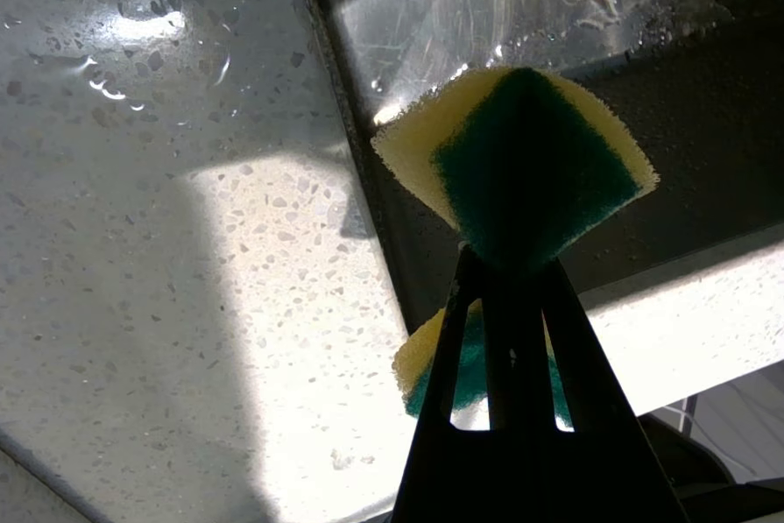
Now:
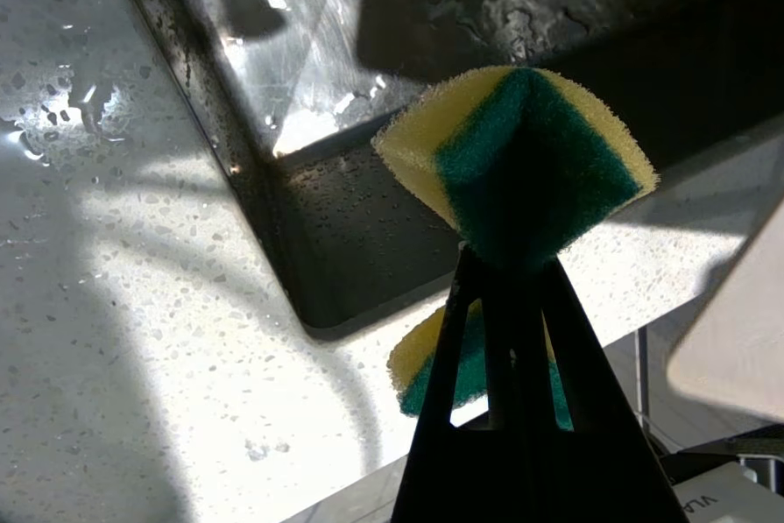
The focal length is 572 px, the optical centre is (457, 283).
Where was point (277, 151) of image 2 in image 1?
[378, 118]
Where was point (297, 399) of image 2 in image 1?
[392, 414]
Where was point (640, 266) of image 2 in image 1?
[776, 310]
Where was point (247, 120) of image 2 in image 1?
[352, 81]
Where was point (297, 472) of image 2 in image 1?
[377, 482]
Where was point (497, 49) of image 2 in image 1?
[628, 30]
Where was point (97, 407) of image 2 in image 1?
[189, 408]
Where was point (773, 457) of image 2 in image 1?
out of view
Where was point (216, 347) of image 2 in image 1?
[320, 359]
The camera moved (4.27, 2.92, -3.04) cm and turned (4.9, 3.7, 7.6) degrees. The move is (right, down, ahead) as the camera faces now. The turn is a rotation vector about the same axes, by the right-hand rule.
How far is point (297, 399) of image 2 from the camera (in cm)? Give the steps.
Same point in image 1: (392, 414)
Lens distortion: small
With the camera's turn undone = (392, 414) rotated by (-4.9, -3.7, -7.6) degrees = (374, 478)
Parallax in y = 478 - 399 = 79 px
Pixels from centre = 478 - 283 = 195 px
Depth = (focal length * move down - pixels from centre * move ahead) / parallax = (572 * 2.92 - 195 * (-3.04)) / 79 = (1670.24 - (-592.8)) / 79 = 2263.04 / 79 = 28.6 cm
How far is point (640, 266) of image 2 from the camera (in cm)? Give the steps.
Same point in image 1: (776, 310)
Lens distortion: small
With the camera's turn undone = (776, 310) rotated by (-4.9, -3.7, -7.6) degrees = (734, 319)
Parallax in x = 734 - 640 = 94 px
Pixels from centre = 734 - 457 = 277 px
Depth = (focal length * move right - pixels from centre * move ahead) / parallax = (572 * 4.27 - 277 * (-3.04)) / 94 = (2442.44 - (-842.08)) / 94 = 3284.52 / 94 = 34.9 cm
